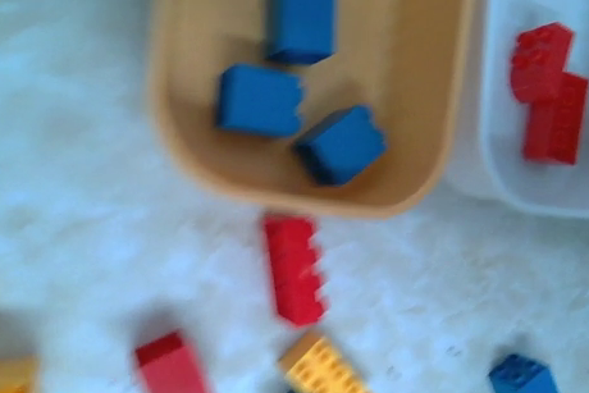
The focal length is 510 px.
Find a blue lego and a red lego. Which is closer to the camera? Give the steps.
Blue lego: at (300, 1), depth ≈ 26.9 cm
Red lego: at (542, 49), depth ≈ 34.2 cm
Depths: 26.9 < 34.2
Answer: blue lego
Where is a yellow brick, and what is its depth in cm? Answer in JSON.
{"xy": [311, 364], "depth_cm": 30.9}
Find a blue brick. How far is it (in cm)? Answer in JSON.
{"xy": [519, 379], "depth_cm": 36.3}
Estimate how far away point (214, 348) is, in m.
0.305
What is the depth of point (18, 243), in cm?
26.2
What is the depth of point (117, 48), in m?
0.271
